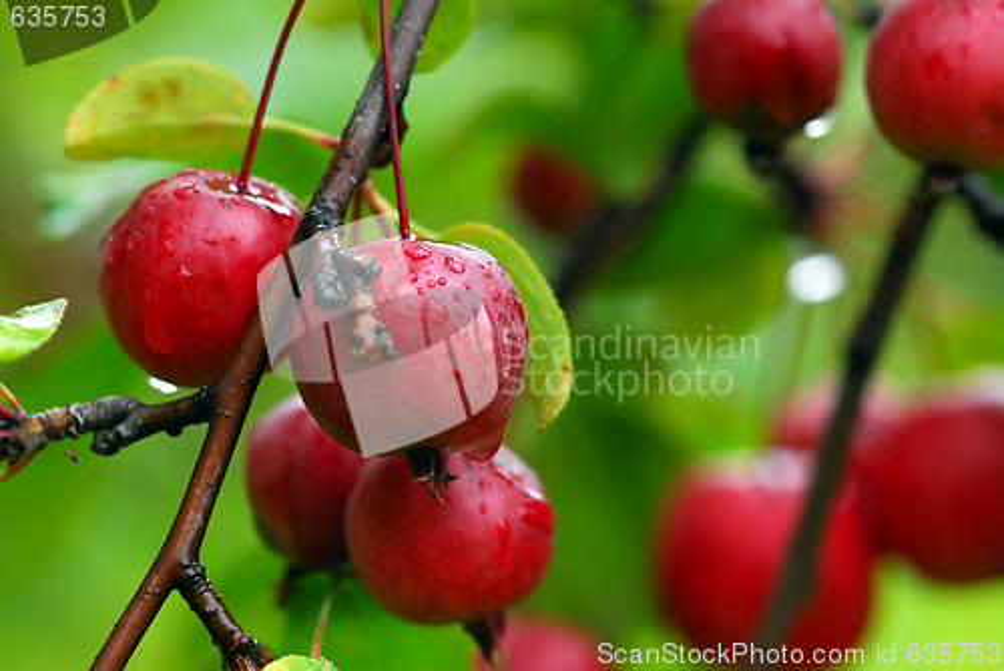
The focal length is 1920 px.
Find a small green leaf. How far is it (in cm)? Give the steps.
Pixel: (169, 115)
Endpoints: (67, 123), (324, 133)
Apparent size = √((324 − 67)² + (133 − 123)²) = 257 px
Real size ≈ 2.9 cm
Distance from the camera = focal length × real size / apparent size = 1920 × 2.9 / 257 = 21.7 cm
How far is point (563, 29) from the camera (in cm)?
32.4
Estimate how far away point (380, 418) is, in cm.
17.5
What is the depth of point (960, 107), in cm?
20.9
